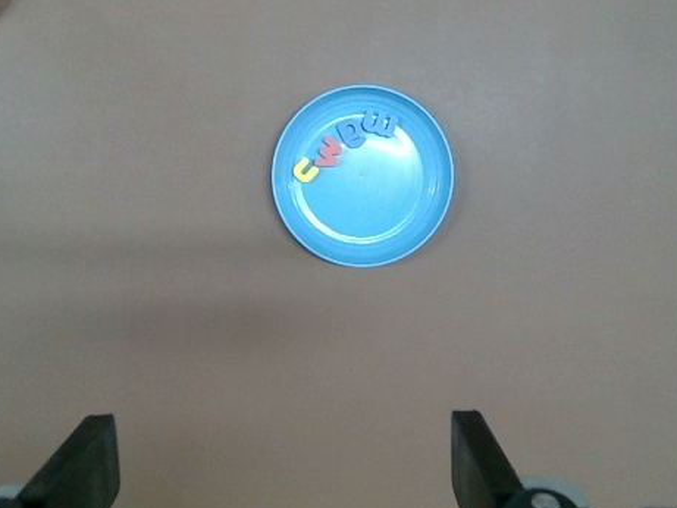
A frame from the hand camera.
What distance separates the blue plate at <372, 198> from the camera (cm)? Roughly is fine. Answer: Roughly 64cm.
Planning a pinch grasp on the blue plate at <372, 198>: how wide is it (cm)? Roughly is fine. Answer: Just about 20cm.
